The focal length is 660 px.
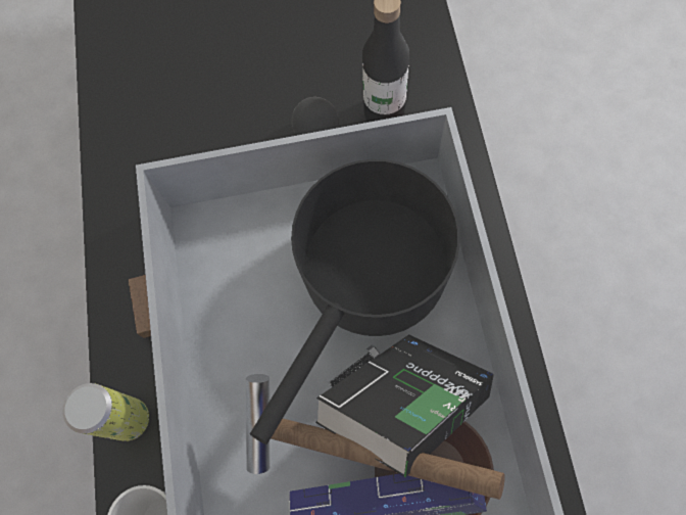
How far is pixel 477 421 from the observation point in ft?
2.681

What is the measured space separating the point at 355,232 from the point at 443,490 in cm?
37.3

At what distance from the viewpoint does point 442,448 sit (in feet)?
2.641

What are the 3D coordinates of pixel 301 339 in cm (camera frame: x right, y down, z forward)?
(-5.4, 10.7, 86.1)

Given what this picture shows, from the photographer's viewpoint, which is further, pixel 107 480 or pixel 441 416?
pixel 107 480

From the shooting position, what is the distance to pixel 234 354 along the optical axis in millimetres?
859

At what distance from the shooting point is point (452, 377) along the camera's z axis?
0.755 metres

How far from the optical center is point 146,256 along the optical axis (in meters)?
0.782

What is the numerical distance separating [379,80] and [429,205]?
17.3cm

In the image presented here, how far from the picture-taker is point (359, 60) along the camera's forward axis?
0.999m

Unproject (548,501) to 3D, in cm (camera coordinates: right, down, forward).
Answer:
(21.5, 25.4, 68.6)

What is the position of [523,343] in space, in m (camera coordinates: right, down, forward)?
(0.233, 0.111, 0.849)

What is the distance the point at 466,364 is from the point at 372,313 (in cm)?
14.6

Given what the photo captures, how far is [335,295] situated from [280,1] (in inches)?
19.33

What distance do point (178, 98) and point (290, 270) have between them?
32.4cm

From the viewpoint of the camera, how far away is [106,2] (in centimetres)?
105.5

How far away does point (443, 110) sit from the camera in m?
0.829

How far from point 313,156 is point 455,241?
22.1 centimetres

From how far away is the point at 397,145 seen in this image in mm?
881
